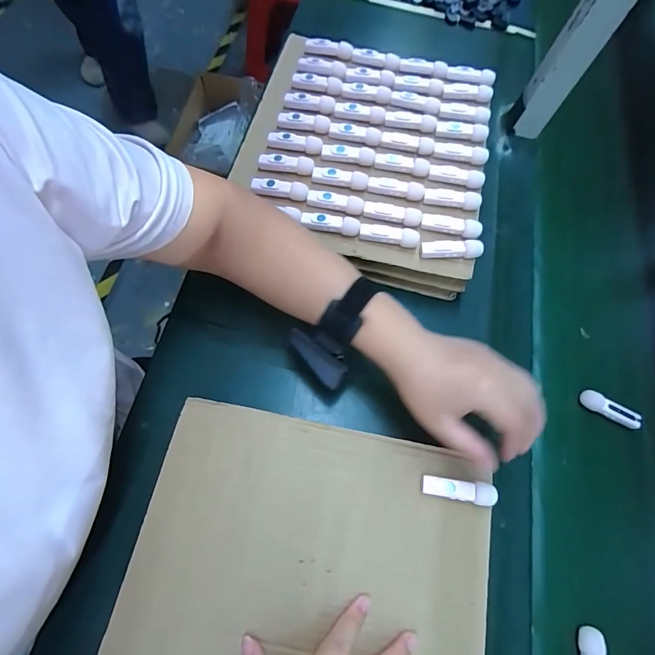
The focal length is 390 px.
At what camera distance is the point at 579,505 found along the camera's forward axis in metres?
0.387

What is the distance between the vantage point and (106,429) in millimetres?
283

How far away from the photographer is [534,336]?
0.444m

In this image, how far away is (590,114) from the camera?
2.432 feet

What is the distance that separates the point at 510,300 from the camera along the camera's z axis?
465 millimetres

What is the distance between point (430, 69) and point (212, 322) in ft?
1.481

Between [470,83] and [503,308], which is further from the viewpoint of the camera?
[470,83]

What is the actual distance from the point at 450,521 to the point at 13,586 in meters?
0.316

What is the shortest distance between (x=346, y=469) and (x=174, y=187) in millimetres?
278

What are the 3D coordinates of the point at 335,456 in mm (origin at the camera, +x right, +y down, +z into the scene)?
(8, 121, 359)

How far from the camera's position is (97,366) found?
0.876 feet

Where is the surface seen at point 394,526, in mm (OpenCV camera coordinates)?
(60, 177, 340)

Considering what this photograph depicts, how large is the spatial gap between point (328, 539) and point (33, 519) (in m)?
0.217

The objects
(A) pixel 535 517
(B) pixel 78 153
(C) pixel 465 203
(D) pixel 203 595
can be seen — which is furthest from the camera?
(C) pixel 465 203

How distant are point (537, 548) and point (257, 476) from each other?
0.279 meters

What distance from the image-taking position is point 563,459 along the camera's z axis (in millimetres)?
404

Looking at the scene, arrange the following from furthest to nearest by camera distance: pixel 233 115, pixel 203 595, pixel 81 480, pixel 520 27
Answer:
pixel 233 115
pixel 520 27
pixel 203 595
pixel 81 480

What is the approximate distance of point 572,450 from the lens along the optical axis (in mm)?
410

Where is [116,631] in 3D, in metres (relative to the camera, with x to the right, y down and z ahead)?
(-0.162, 0.233, 0.291)

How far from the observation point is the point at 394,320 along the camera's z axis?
0.333 m

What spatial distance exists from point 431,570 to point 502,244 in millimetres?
382

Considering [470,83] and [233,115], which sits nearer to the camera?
[470,83]

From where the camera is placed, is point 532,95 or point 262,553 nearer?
point 262,553
